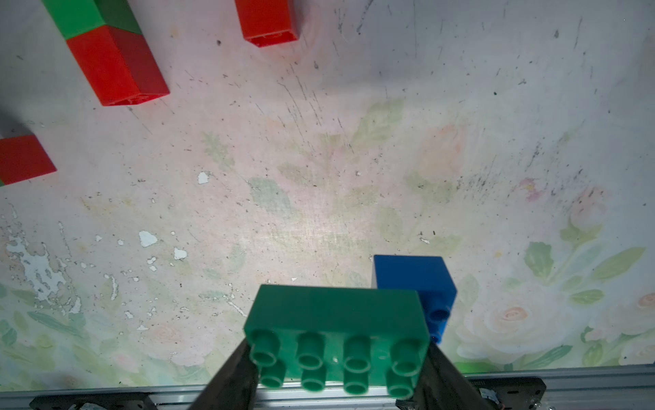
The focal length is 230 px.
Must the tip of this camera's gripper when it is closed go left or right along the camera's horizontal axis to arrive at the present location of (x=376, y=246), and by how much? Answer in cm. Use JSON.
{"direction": "right", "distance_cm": 4.8}

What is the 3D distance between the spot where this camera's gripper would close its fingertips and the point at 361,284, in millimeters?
182

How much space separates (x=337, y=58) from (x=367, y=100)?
3.7 centimetres

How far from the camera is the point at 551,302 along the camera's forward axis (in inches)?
10.90

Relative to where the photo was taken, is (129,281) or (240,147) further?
(129,281)

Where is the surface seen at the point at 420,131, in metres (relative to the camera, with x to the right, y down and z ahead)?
(0.078, -0.065, 0.200)

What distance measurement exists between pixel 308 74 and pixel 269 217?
0.421 feet

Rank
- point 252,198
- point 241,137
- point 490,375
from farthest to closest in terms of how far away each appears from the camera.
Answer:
point 490,375 → point 252,198 → point 241,137

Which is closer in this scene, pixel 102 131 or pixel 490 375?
pixel 102 131

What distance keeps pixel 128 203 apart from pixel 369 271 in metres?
0.262

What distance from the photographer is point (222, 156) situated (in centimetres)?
21.3

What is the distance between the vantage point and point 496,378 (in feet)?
1.107

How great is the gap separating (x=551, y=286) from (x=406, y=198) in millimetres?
208

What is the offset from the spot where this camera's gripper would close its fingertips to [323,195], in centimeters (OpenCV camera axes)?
(-0.8, -6.5, 13.1)

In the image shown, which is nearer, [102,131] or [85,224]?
[102,131]

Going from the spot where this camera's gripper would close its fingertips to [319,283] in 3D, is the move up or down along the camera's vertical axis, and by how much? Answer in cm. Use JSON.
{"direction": "down", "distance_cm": 2.8}

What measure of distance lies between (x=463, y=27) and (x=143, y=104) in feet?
0.858

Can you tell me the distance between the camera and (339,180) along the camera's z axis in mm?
219

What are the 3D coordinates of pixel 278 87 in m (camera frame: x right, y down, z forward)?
(-0.043, -0.095, 0.188)

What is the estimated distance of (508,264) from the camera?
10.06 inches

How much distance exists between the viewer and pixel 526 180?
216 millimetres

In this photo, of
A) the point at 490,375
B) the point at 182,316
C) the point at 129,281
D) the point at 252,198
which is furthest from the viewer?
the point at 490,375

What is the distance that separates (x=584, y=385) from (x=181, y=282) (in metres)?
0.581

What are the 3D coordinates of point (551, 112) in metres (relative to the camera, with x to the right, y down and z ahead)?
(0.184, -0.077, 0.192)

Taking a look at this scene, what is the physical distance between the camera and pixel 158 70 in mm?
183

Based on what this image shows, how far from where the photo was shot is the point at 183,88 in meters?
0.190

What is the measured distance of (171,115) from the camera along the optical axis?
0.199 metres
